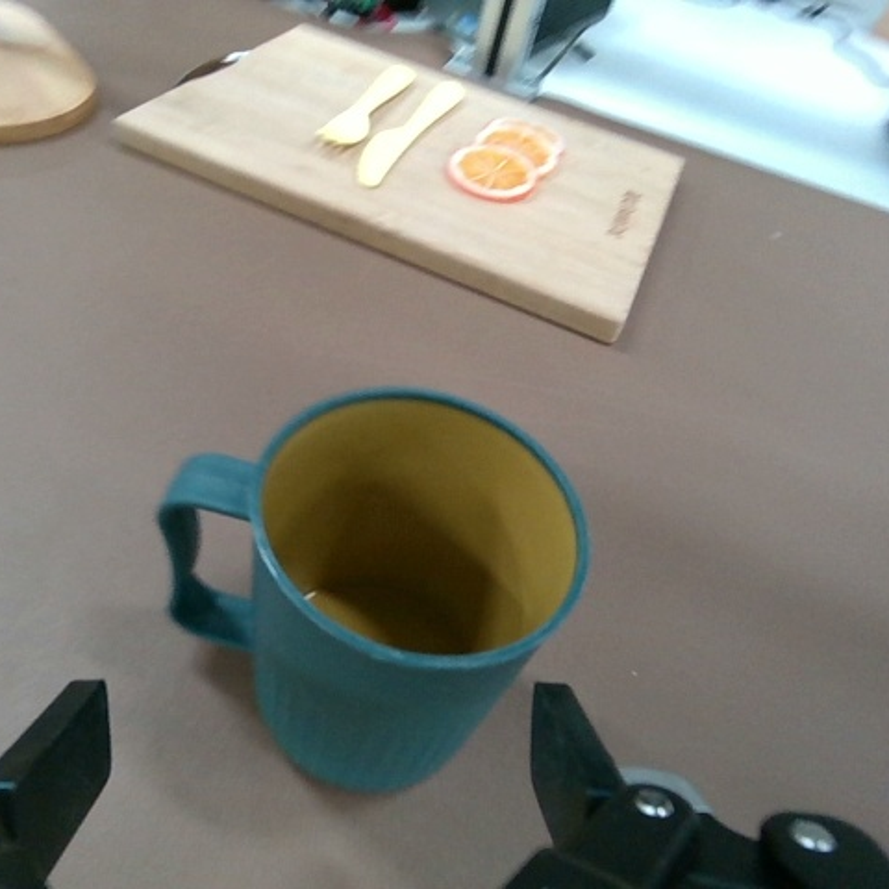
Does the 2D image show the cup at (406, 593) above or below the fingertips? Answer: The cup at (406, 593) appears above the fingertips in the 2D image.
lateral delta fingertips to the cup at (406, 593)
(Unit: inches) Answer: Looks like 1.0 in right.
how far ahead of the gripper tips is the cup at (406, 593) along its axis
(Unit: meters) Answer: Roughly 0.098 m.
